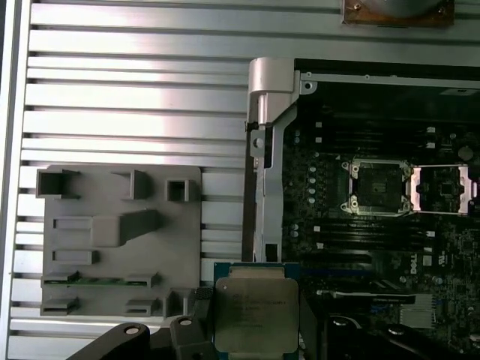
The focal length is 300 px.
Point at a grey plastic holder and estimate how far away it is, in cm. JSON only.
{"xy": [122, 244], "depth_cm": 27.9}
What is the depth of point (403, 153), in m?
0.395
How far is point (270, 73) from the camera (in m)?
0.252
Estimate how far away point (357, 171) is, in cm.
39.5
